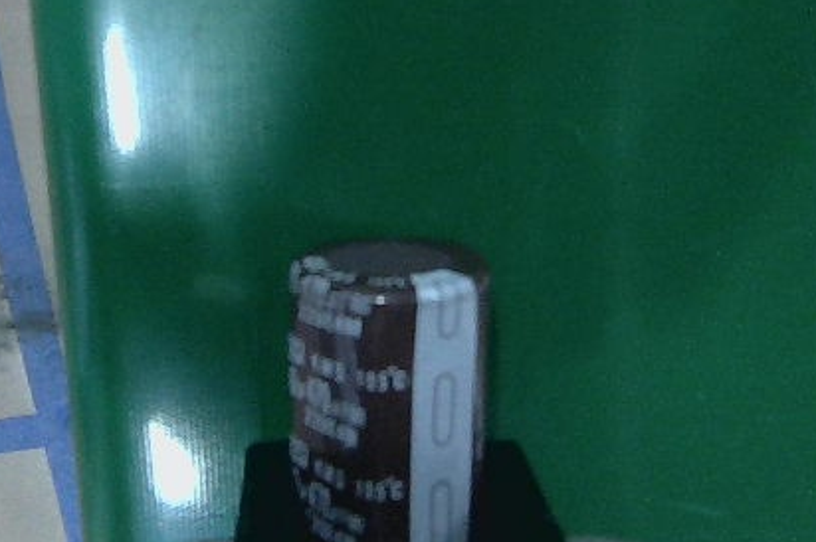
Q: Say how far the tool tip is from the capacitor near (385, 434). (Unit: cm) Reply in plain English.
A: Straight-line range from the fingertips to the capacitor near (385, 434): 3.5 cm.
